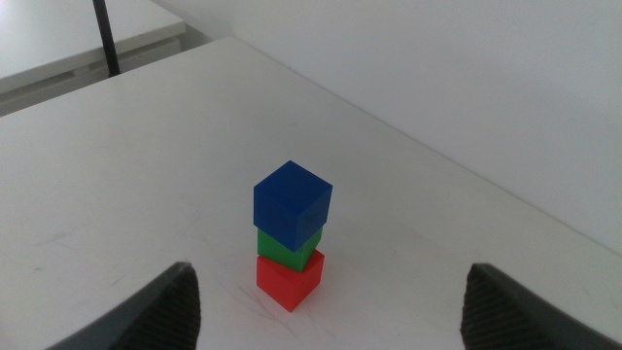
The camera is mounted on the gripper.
### Which one's closer to my fingers, the red cube @ 288,285 or the blue cube @ 293,193? Tell me briefly.
The nearer one: the blue cube.

### Would the gripper still be short of the green cube @ 270,249 after advancing 54 centimeters in the direction it points? Yes or no?
no

### Please say whether the green cube @ 270,249 lies to the right of the robot's hand. Yes or no?
no

